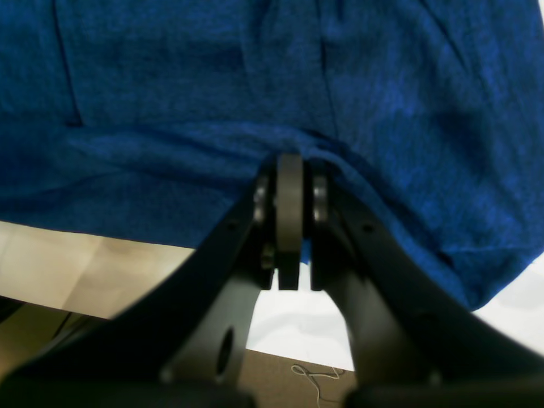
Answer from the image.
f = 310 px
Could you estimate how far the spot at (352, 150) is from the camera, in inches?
Around 4.9 inches
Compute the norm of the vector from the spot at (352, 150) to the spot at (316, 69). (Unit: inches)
Around 1.4 inches
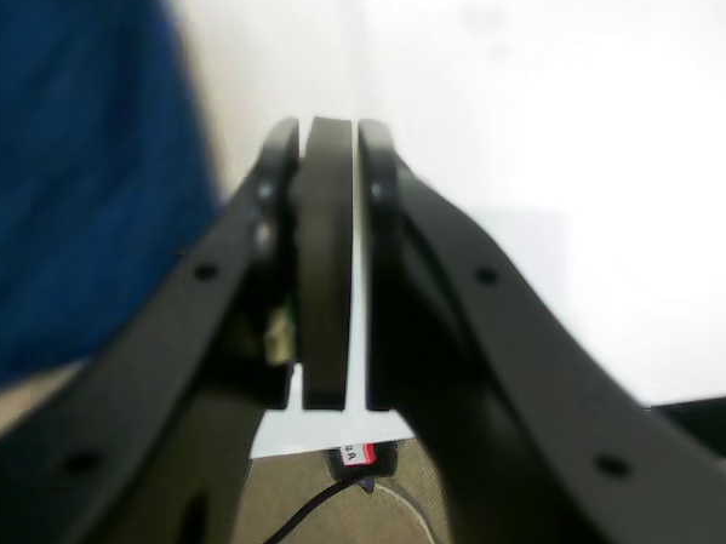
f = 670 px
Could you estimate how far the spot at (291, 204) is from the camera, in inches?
Around 3.7 inches
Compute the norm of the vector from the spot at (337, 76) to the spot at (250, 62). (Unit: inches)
Around 1.0 inches
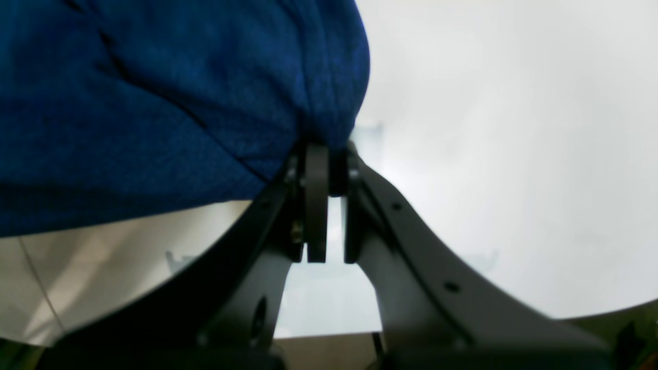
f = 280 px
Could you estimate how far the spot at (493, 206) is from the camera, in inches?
Around 6.0 inches
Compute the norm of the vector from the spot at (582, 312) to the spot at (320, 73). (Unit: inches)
Around 9.1 inches
